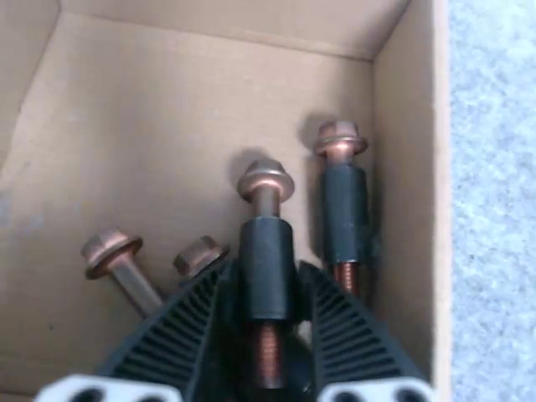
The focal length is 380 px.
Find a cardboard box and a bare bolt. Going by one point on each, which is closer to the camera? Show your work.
Cardboard box: pixel (140, 105), depth ≈ 15.6 cm
Bare bolt: pixel (203, 251), depth ≈ 12.5 cm
Comparison: 12.5 < 15.6
Closer to the camera: bare bolt
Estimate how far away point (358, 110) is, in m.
0.16
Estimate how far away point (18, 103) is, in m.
0.14
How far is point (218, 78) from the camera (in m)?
0.16
